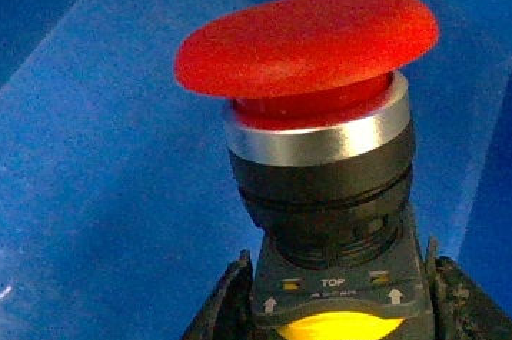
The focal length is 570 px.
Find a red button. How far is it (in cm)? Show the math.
Pixel: (316, 109)
Opposite edges: (174, 73), (436, 36)
Size in pixels = √((436 − 174)² + (73 − 36)²) = 265 px
Physical size ≈ 3.8 cm
Depth = focal length × physical size ÷ size in pixels = 570 × 3.8 ÷ 265 = 8.2 cm
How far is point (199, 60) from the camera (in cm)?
8.1
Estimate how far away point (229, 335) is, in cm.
7.7
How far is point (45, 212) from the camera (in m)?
0.299
